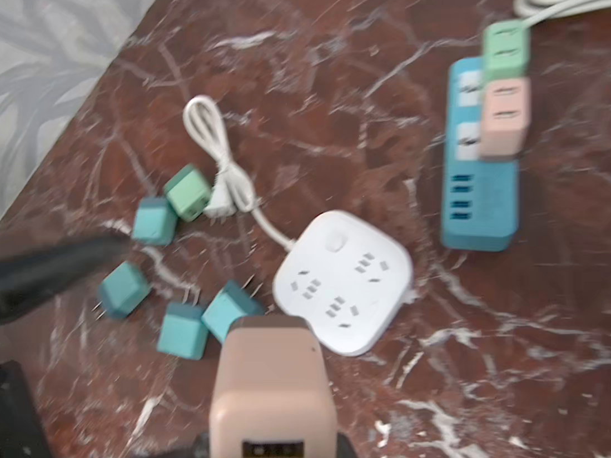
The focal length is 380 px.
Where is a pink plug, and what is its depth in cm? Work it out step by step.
Location: (270, 389)
Endpoints: (209, 440), (336, 440)
Size in pixels = 336 - 209 = 127 px
Actual size ~ 2.5 cm
Distance from the camera = focal length * actual size / size in pixels = 380 * 2.5 / 127 = 7.5 cm
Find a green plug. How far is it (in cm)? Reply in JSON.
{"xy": [506, 49], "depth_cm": 28.0}
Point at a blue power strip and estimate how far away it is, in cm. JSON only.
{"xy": [481, 204], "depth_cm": 29.4}
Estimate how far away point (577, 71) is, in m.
0.330
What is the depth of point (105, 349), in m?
0.421
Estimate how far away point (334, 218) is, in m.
0.337
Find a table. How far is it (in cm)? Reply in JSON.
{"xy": [527, 418], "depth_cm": 26.5}
